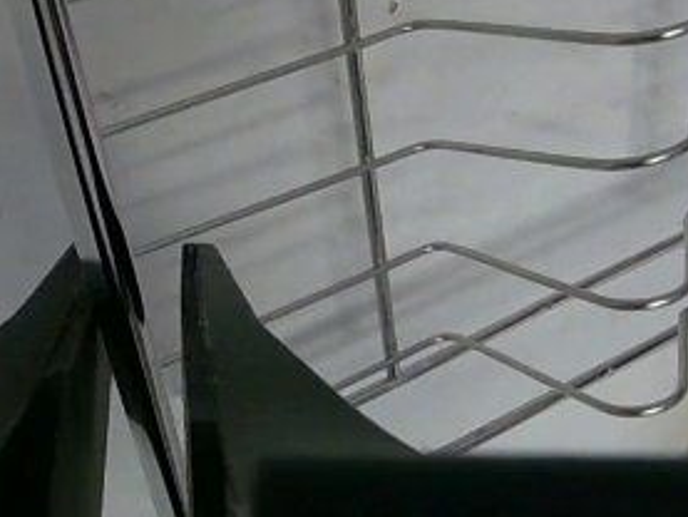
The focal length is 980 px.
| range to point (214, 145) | 9.2 in. |
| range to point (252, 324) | 4.3 in. |
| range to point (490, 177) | 11.5 in. |
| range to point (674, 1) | 11.7 in. |
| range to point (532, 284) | 12.9 in. |
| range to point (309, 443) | 3.1 in. |
